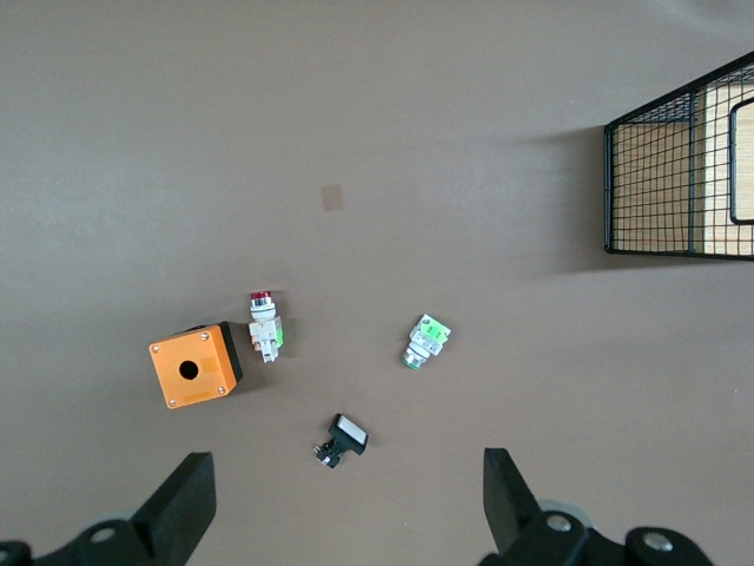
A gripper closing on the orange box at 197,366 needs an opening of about nine centimetres.
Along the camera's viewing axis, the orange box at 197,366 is fifty-two centimetres out.
